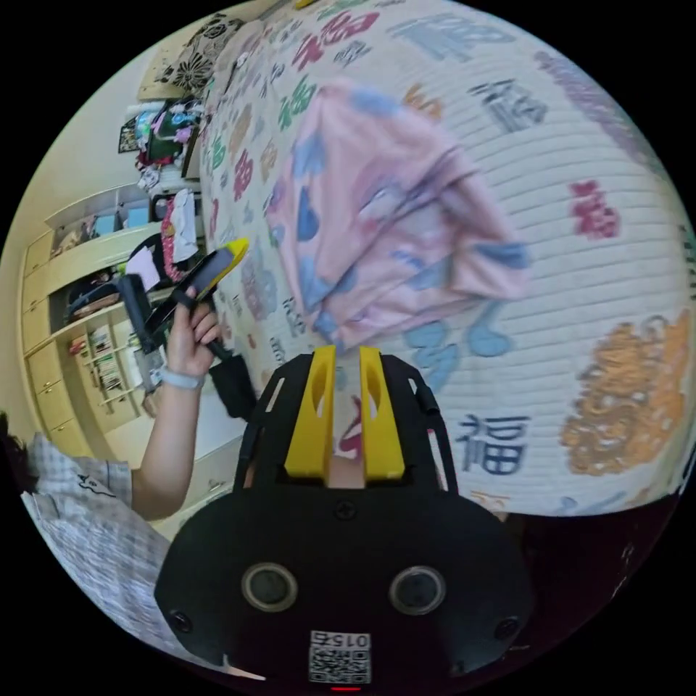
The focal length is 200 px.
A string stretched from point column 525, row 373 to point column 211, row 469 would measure 105.1 in.
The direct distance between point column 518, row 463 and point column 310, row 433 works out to 7.9 in.
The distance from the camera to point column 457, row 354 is 6.2 in.
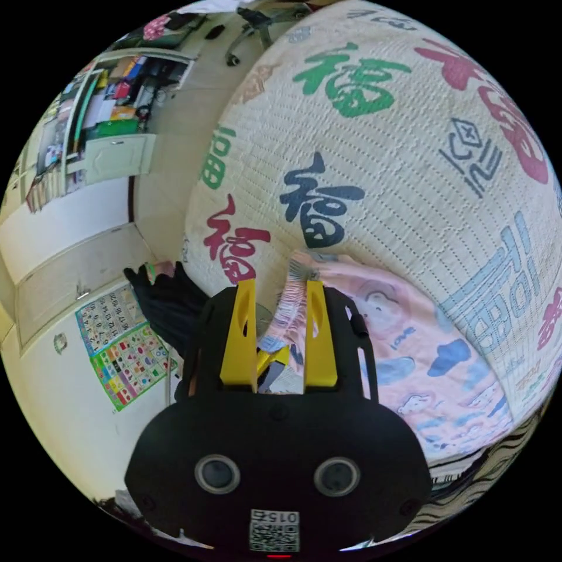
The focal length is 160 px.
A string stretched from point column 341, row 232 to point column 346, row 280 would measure 1.8 in.
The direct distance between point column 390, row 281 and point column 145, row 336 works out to 60.9 in.
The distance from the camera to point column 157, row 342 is 41.6 in.
